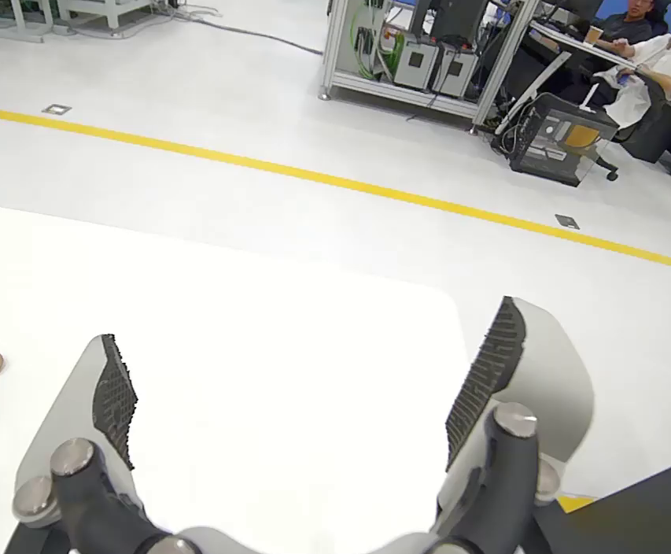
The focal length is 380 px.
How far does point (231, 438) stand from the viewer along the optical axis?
1.020ft

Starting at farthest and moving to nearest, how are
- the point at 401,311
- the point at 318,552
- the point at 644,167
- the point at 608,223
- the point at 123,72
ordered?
the point at 644,167 → the point at 123,72 → the point at 608,223 → the point at 401,311 → the point at 318,552

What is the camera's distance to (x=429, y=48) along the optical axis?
2.585 m

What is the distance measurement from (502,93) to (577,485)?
8.639 feet

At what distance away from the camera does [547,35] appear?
239.2 centimetres

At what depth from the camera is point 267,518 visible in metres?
0.270

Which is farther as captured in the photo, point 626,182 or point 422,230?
point 626,182

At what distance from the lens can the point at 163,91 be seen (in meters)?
2.413

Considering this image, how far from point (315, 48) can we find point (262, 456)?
4.012 meters

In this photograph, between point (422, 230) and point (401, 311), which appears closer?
point (401, 311)

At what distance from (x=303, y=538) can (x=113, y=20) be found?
393.0cm

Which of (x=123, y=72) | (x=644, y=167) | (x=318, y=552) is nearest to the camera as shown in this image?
(x=318, y=552)

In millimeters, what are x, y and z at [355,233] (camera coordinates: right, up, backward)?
(81, 183, -1699)

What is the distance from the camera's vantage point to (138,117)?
2117 mm

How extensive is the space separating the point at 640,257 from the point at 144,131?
9.070 feet

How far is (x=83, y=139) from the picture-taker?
1855 mm

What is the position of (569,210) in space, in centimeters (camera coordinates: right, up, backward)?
(138.5, 39.0, -229.1)

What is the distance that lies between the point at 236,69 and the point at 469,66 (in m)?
1.662

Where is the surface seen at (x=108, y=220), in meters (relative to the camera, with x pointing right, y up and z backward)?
(-0.888, 0.216, -1.464)

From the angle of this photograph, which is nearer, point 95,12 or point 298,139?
point 298,139

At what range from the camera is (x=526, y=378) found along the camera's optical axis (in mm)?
90

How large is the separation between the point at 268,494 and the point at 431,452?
0.491 ft

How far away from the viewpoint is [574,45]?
228.0 cm
